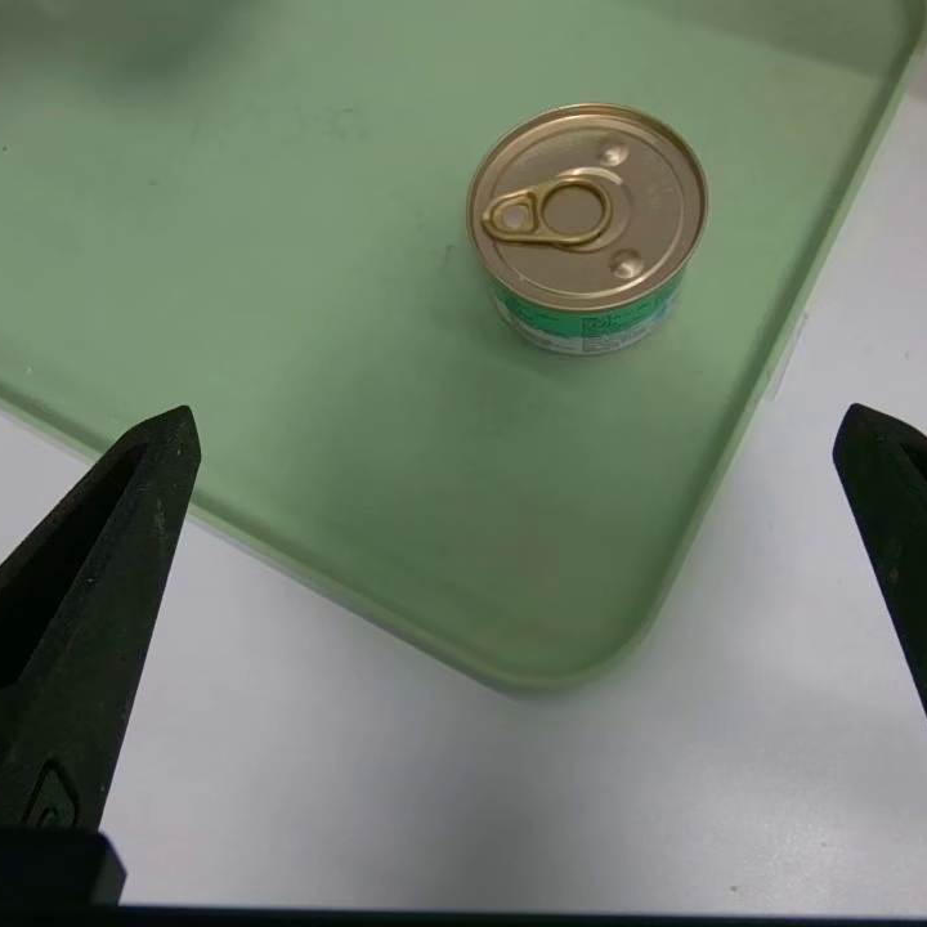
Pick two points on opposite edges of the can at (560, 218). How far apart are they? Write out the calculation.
Physical size: about 6.5 cm
Opposite edges: (471, 185), (683, 263)
Apparent size = sqrt((683 - 471)^2 + (263 - 185)^2) = 226 px
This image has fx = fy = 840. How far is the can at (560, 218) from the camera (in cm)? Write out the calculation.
Distance from the camera = focal length * physical size / apparent size = 840 * 6.5 / 226 = 24.2 cm
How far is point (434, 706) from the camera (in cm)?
23.9
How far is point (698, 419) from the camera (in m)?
0.248
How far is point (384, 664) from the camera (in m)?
0.244
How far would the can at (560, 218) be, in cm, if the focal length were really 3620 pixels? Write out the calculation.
Distance from the camera = focal length * physical size / apparent size = 3620 * 6.5 / 226 = 104.1 cm
